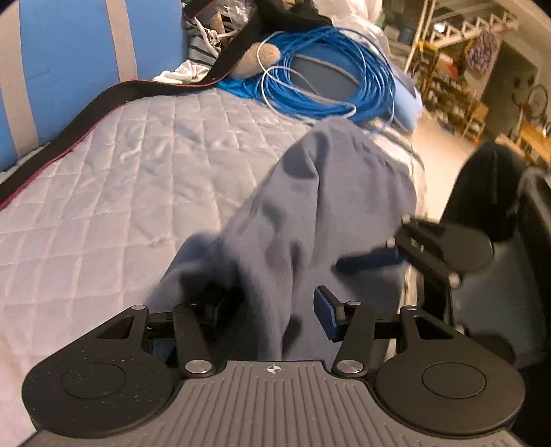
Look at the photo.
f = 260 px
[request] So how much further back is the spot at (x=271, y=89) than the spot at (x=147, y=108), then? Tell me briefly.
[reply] The gap is 6 inches.
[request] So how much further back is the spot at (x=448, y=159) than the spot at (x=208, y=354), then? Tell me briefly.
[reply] The gap is 77 inches.
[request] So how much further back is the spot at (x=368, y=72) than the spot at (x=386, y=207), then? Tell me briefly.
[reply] The gap is 8 inches.
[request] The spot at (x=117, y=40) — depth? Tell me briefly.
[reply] Estimated at 12 inches.
